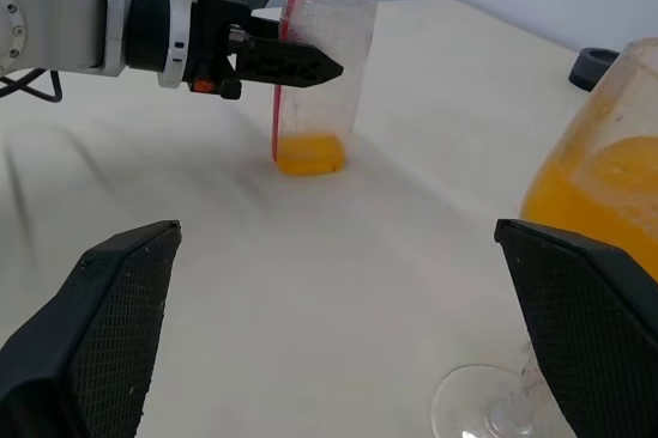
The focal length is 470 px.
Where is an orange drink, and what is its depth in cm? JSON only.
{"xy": [309, 156], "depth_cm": 36.8}
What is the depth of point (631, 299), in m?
0.07
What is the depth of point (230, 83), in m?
0.31
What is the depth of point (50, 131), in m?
0.38
